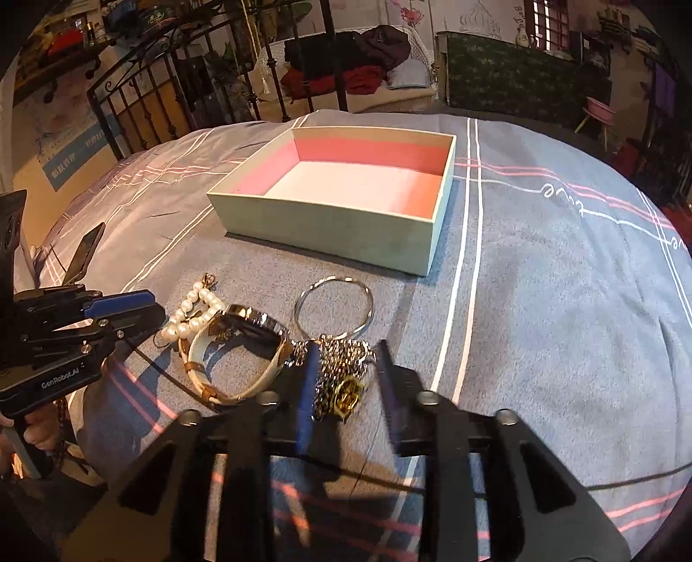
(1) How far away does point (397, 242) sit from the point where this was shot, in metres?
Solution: The depth is 0.17 metres.
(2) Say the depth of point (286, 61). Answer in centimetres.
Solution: It's roughly 127 centimetres from the lens.
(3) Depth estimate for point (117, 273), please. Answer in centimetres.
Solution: The depth is 25 centimetres.
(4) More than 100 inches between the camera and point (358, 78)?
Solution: no
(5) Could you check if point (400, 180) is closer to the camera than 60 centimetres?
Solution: yes
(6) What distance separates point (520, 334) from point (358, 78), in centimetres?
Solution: About 155 centimetres apart.
